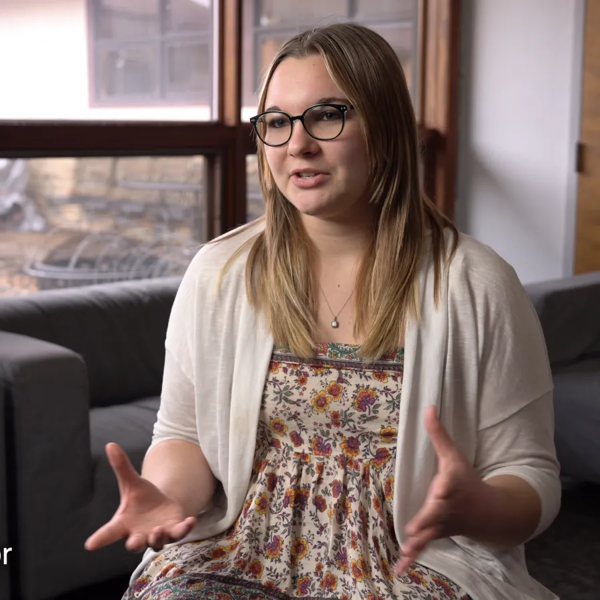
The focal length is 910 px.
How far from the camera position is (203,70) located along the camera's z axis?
3787mm

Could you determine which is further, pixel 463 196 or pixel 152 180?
pixel 463 196

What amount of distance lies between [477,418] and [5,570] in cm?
141

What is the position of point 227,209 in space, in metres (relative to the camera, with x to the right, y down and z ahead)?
(-0.31, -0.38, 3.83)

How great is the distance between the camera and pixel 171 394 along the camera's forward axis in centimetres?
138

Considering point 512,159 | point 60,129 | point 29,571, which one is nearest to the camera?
point 29,571

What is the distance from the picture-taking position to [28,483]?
2174 mm

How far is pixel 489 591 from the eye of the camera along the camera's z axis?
1.23 metres

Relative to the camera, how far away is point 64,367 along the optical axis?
7.25 ft

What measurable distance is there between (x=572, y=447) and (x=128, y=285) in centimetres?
155

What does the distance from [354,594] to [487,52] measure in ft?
12.4

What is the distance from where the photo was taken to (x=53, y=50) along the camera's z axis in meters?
3.30

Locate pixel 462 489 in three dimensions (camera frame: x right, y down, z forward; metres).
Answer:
(0.19, 0.22, 1.09)

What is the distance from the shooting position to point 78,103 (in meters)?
3.37

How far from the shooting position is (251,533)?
4.22 feet

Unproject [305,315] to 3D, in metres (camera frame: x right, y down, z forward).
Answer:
(0.01, 0.02, 1.33)

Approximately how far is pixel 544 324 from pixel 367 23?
6.38ft

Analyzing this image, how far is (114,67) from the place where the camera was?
349 centimetres

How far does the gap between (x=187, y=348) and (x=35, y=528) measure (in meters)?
1.06

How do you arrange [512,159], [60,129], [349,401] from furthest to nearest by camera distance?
[512,159], [60,129], [349,401]

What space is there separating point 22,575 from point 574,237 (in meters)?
3.01

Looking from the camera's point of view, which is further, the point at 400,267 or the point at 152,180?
the point at 152,180

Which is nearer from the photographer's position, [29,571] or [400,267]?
[400,267]
